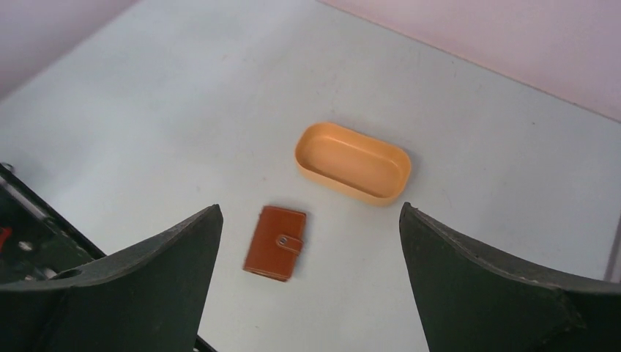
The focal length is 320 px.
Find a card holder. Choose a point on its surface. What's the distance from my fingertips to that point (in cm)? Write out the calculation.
Where the fingertips would meet: at (309, 212), depth ≈ 14.9 cm
Card holder: at (277, 243), depth ≈ 47.4 cm
Forward = object depth - fingertip depth = 47.4 - 14.9 = 32.5 cm
Right of the fingertips ≈ -5.3 cm
Down from the fingertips ≈ 8.5 cm
Straight-line distance = √(forward² + right² + down²) = √(32.5² + (-5.3)² + 8.5²) = 34.0 cm
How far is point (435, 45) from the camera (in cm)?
68.6
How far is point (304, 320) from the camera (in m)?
0.447
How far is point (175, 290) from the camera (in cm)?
9.7
